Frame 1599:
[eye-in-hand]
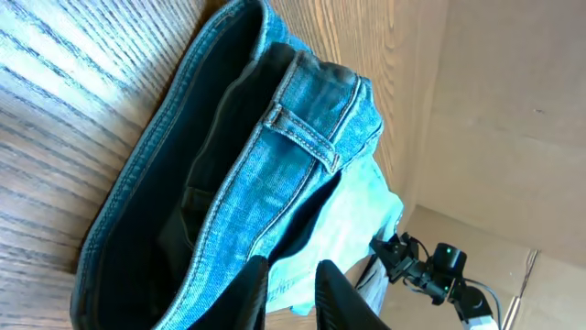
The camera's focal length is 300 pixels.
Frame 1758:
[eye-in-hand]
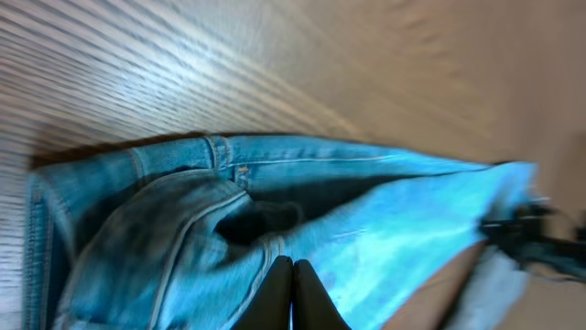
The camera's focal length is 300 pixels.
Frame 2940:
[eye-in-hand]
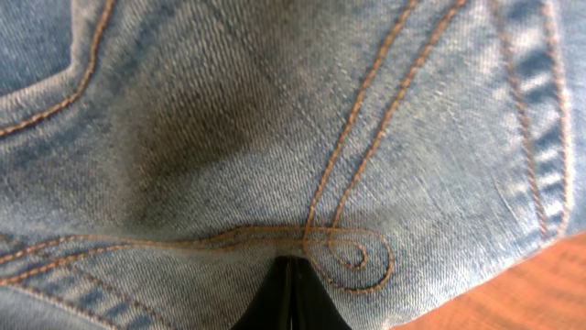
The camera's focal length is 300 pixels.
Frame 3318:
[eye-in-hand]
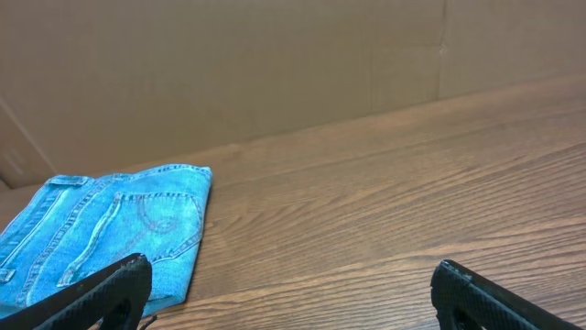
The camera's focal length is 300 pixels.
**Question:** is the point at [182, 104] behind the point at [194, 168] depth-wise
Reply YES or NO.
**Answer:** YES

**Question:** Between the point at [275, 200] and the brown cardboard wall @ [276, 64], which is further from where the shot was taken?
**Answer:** The brown cardboard wall @ [276, 64]

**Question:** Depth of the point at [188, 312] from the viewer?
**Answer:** 28.7 cm

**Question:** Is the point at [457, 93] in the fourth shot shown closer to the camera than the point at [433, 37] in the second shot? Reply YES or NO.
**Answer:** NO

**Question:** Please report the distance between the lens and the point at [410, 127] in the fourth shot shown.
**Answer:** 54.3 cm

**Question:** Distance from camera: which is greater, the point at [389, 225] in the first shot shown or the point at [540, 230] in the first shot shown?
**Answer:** The point at [540, 230] in the first shot shown

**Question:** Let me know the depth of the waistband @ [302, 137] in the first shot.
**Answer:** 14.5 cm

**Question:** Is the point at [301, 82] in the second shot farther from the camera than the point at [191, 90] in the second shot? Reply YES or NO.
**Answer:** YES

